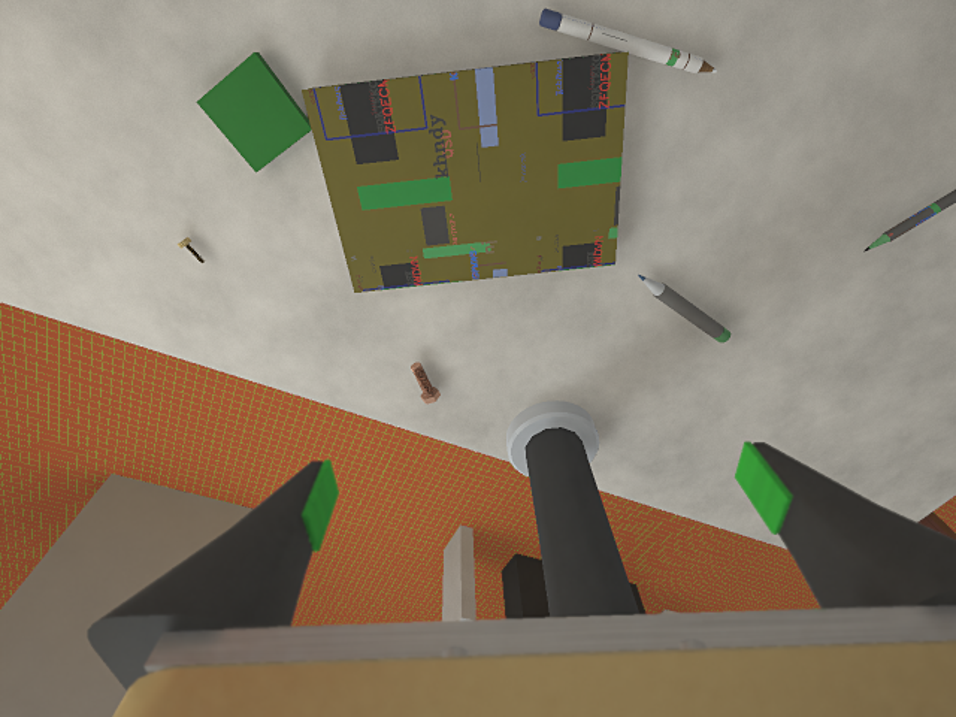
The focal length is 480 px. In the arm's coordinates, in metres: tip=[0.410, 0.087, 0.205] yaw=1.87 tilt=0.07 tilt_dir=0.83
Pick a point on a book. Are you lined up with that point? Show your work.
Book: pixel (474, 171)
Spot straight below the gripper: (483, 198)
Offset right in the image ≈ -0.006 m
Offset up in the image ≈ 0.019 m
Image right, in the arm's axes = (cos(yaw), sin(yaw)) = (cos(1.87), sin(1.87)) = (-0.295, 0.956)
Image up, in the arm's axes = (-sin(yaw), cos(yaw)) = (-0.956, -0.295)
Move = offset right * image right + offset up * image up = -0.006 * (-0.295, 0.956) + 0.019 * (-0.956, -0.295) = (-0.016, -0.011) m
Goal = tip + move = (0.410, 0.087) + (-0.016, -0.011) = (0.394, 0.076) m
Length of the move = sqrt((-0.016)^2 + (-0.011)^2) = 0.019 m
Lined up (within 0.02 m)? 0.019 < 0.02, so yes
